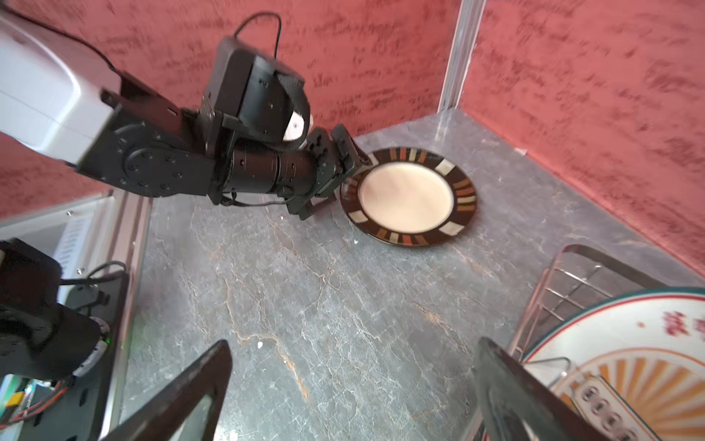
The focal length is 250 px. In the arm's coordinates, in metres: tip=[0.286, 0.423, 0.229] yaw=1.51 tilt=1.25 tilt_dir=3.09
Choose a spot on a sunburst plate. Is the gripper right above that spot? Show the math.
Sunburst plate: at (629, 381)
Where the gripper would land: (357, 429)
Offset right in the picture ≈ 0.192 m
Offset up in the picture ≈ 0.011 m
Picture right, in the arm's axes = (cos(yaw), sin(yaw)) = (cos(1.51), sin(1.51)) = (0.061, 0.998)
Picture up, in the arm's axes = (-sin(yaw), cos(yaw)) = (-0.998, 0.061)
Move = offset right × picture right + offset up × picture up = 0.192 × (0.061, 0.998) + 0.011 × (-0.998, 0.061) = (0.001, 0.192) m
Target = tip + move = (0.286, 0.423) + (0.001, 0.192) = (0.287, 0.615) m
Distance to move = √(0.001² + 0.192²) = 0.192 m
Lined up (within 0.02 m)? 0.192 ≥ 0.02, so no
